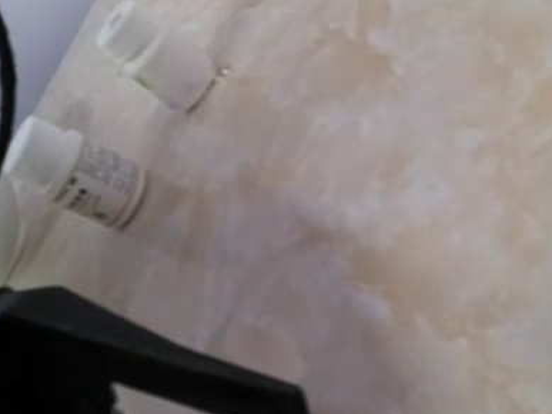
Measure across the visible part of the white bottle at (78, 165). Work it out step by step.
Real span ~ 3.0 cm
Edges: (60, 203), (90, 143)
Span in the image = sqrt((90 - 60)**2 + (203 - 143)**2) = 67 px
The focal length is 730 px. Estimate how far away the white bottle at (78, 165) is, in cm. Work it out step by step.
Depth = focal length * real span / span in the image = 730 * 3.0 / 67 = 32.7 cm
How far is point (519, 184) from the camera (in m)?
0.165
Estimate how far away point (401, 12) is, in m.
0.230
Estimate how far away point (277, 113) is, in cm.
26.4
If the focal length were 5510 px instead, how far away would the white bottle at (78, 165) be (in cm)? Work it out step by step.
Depth = focal length * real span / span in the image = 5510 * 3.0 / 67 = 246.7 cm
